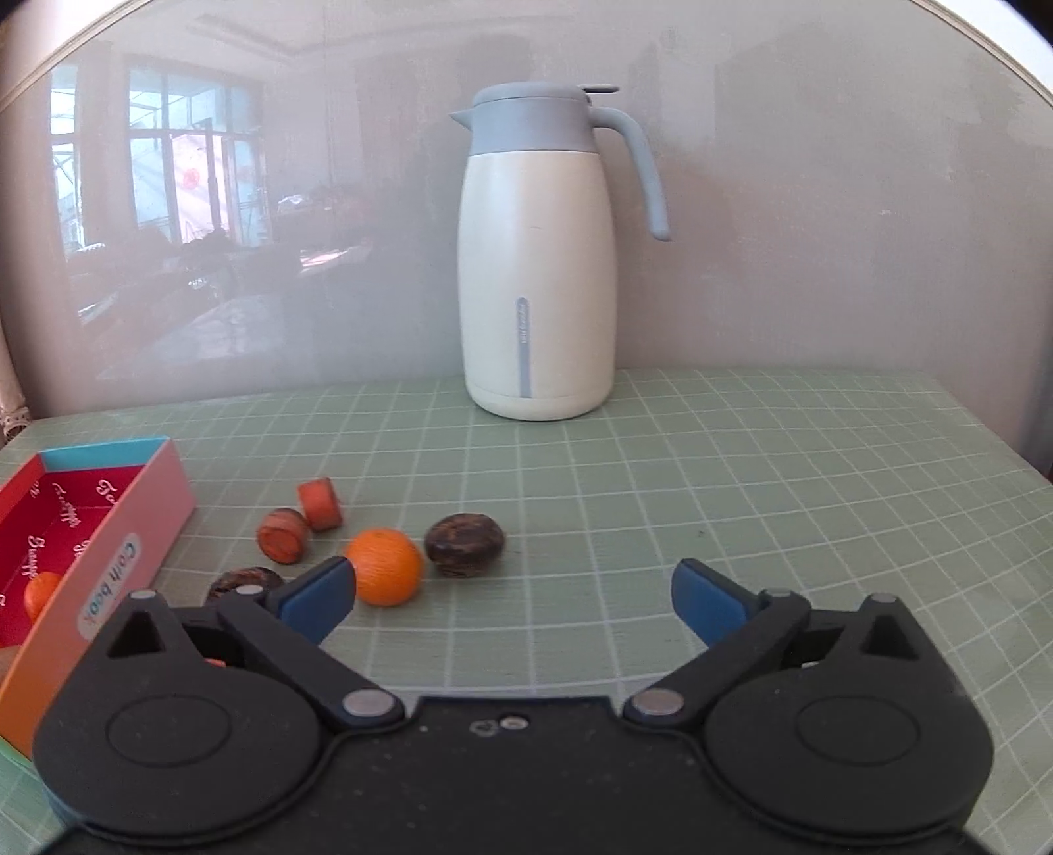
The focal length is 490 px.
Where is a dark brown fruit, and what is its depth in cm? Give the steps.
Location: (464, 537)
Edge pixels: (424, 545), (505, 545)
Apparent size = 505 - 424 = 81 px
Real size ≈ 4.1 cm
Depth = focal length × real size / apparent size = 490 × 4.1 / 81 = 24.8 cm
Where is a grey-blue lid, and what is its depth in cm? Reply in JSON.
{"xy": [532, 121], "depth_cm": 29.2}
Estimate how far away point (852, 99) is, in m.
0.341
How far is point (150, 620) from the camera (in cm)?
6.7
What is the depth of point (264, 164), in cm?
39.3
